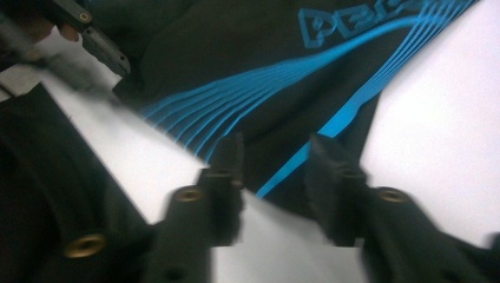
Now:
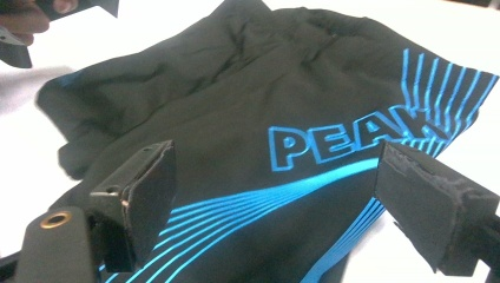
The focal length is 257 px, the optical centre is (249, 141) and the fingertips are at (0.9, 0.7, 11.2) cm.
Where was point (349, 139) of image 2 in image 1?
[373, 14]
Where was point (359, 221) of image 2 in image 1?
[388, 64]
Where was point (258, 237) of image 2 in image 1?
[302, 89]
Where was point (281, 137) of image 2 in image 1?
[310, 22]
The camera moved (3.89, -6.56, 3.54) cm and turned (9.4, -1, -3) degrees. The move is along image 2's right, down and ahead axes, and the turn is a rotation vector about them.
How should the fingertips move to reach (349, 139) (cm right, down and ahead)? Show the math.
Same point in image 1: (373, 14)
Lens distortion: small
With the camera's turn undone = (373, 14) rotated by (-9.4, 1, 3) degrees = (376, 68)
Disparity in y = 68 − 139 = -71 px
Pixels from centre = 68 − 141 = -73 px
Depth = (focal length × move down − pixels from centre × move ahead) ÷ disparity = (257 × (-6.56) − (-73) × 3.54) ÷ (-71) = (-1685.92 − (-258.42)) ÷ (-71) = -1427.5 ÷ (-71) = 20.1 cm
Right of the camera = (x − centre x) × depth ÷ focal length = (349 − 249) × 20.1 ÷ 257 = 7.8 cm
Down from the camera = (y − centre y) × depth ÷ focal length = (139 − 141) × 20.1 ÷ 257 = -0.2 cm
From the fingertips = (right, down, depth) − fingertips = (7.8, -0.2, 20.1) − (0.9, 0.7, 11.2) = (6.9, -0.9, 8.9) cm
Is that point where the fingertips would close? no
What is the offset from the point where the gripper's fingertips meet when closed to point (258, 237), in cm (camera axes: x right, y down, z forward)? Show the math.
Same point in image 1: (302, 89)
Lens distortion: small
With the camera's turn undone = (302, 89) rotated by (-9.4, 1, 3) degrees = (307, 135)
Disparity in y = 135 − 237 = -102 px
Pixels from centre = 135 − 141 = -6 px
Depth = (focal length × move down − pixels from centre × move ahead) ÷ disparity = (257 × (-6.56) − (-6) × 3.54) ÷ (-102) = (-1685.92 − (-21.24)) ÷ (-102) = -1664.68 ÷ (-102) = 16.3 cm
Right of the camera = (x − centre x) × depth ÷ focal length = (258 − 249) × 16.3 ÷ 257 = 0.6 cm
Down from the camera = (y − centre y) × depth ÷ focal length = (237 − 141) × 16.3 ÷ 257 = 6.1 cm
From the fingertips = (right, down, depth) − fingertips = (0.6, 6.1, 16.3) − (0.9, 0.7, 11.2) = (-0.3, 5.4, 5.1) cm
Is that point where the fingertips would close? no
